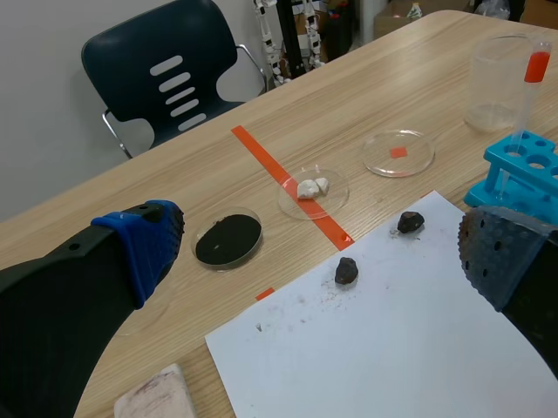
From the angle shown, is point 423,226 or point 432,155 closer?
point 423,226

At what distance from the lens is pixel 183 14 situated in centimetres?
102.5

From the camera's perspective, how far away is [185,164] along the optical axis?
1.778ft

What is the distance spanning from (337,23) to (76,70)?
3.652 feet

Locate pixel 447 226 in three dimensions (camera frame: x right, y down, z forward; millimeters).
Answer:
(173, 12, 357)

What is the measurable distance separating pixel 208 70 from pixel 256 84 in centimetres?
34.6

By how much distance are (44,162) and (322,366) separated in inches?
49.83

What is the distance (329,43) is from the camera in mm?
1638

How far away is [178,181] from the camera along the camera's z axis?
51.5cm

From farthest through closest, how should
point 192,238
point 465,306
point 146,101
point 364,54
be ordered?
1. point 146,101
2. point 364,54
3. point 192,238
4. point 465,306

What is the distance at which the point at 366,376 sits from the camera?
0.278 meters

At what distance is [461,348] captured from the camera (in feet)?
0.909

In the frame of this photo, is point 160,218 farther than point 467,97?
No

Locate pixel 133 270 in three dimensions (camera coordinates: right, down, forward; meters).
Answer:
(-0.040, 0.015, 0.092)

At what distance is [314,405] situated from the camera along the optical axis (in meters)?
0.272

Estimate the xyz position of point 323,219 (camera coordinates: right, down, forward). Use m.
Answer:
(0.048, 0.004, 0.403)

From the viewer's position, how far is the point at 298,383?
285 millimetres

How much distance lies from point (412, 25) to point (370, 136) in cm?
38.8

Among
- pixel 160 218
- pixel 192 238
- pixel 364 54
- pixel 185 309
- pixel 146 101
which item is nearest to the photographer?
pixel 160 218

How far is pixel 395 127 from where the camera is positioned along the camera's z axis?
0.492 metres

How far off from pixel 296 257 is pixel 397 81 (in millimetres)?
383

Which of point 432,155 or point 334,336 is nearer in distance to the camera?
point 334,336

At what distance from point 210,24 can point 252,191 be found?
859 mm
